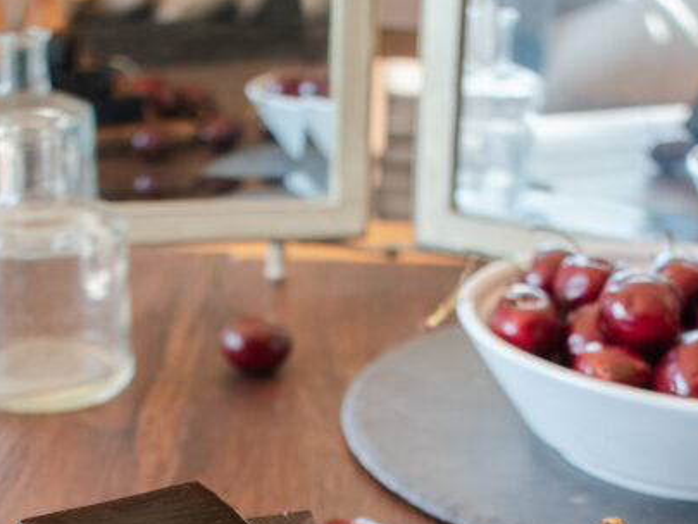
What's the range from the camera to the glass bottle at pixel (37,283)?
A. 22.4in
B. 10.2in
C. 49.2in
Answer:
A.
